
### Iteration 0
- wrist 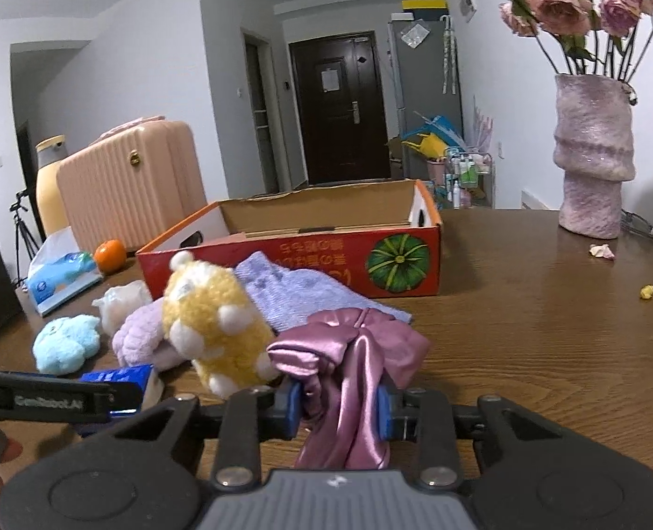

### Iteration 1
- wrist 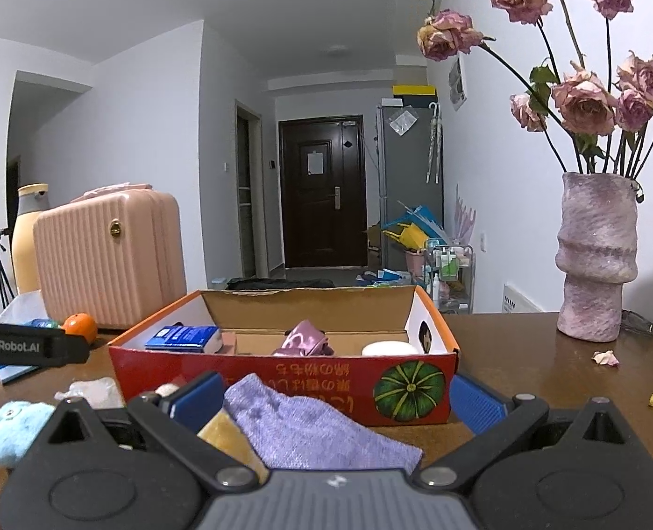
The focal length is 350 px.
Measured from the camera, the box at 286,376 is 0.270 m away.
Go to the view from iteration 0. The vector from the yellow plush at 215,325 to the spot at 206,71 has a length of 2.940 m.
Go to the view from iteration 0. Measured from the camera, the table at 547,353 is 0.221 m away.
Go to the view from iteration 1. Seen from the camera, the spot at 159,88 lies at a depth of 2.578 m.
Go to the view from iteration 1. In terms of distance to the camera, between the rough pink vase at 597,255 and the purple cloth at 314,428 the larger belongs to the rough pink vase.
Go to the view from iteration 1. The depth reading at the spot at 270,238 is 4.554 m.
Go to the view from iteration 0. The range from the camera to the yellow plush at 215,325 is 0.185 m.
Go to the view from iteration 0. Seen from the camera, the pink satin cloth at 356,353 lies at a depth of 0.124 m.
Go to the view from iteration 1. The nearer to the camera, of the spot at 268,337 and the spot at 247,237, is the spot at 268,337.
